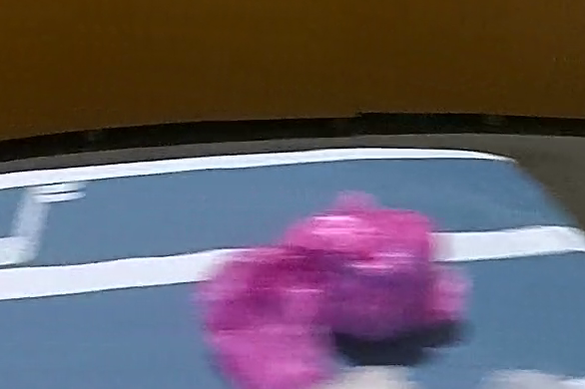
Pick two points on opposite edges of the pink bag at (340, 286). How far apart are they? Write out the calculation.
Physical size ≈ 10.6 cm
Endpoints: (212, 350), (433, 241)
Size in the image = √((433 - 212)² + (350 - 241)²) = 246 px
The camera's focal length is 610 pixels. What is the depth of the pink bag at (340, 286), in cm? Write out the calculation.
Distance from the camera = focal length · physical size / size in the image = 610 · 10.6 / 246 = 26.3 cm
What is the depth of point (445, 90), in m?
1.695
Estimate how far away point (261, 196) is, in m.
0.389
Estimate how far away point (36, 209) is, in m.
0.364
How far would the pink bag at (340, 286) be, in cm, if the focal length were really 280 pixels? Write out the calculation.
Distance from the camera = focal length · physical size / size in the image = 280 · 10.6 / 246 = 12.1 cm
